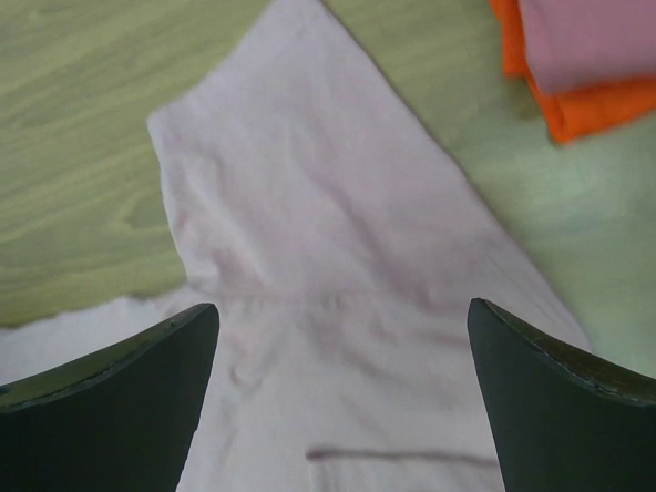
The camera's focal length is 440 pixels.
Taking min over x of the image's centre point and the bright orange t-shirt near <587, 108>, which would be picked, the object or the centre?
The centre.

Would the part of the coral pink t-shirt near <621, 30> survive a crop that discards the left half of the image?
Yes.

